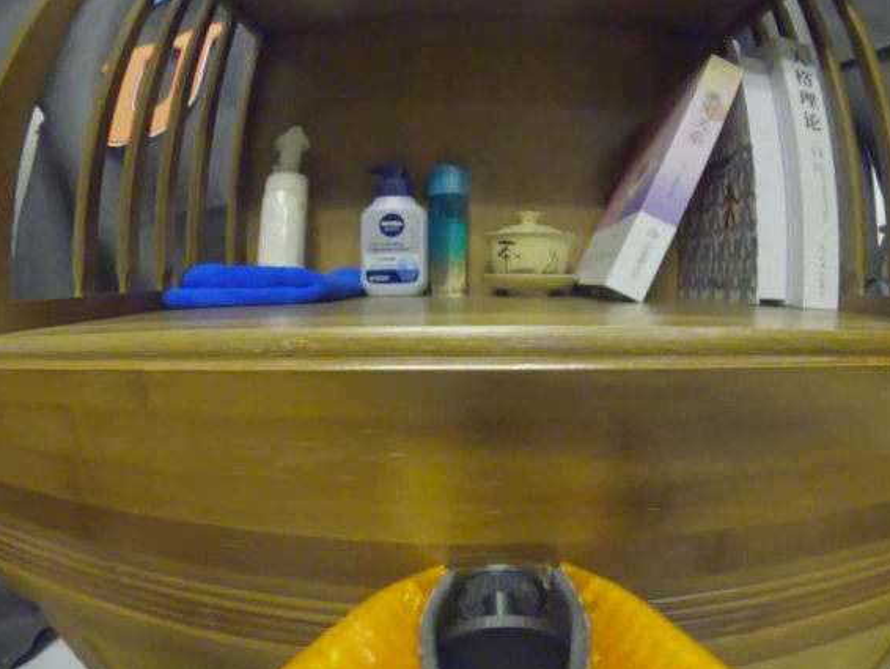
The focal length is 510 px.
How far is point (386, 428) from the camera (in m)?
0.146
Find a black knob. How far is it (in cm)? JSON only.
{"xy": [500, 646], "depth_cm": 11.0}
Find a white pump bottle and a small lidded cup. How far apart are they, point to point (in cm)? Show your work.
White pump bottle: pixel (285, 205), depth ≈ 43.6 cm
Small lidded cup: pixel (530, 249), depth ≈ 41.1 cm
Difference across the image ≈ 24.7 cm
Depth difference = 43.6 - 41.1 = 2.5 cm
Distance = sqrt(difference across the image^2 + depth difference^2) = sqrt(24.7^2 + 2.5^2) = 24.8 cm
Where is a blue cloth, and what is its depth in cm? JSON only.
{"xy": [253, 285], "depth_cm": 34.8}
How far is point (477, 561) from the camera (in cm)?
15.6
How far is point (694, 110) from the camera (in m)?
0.318
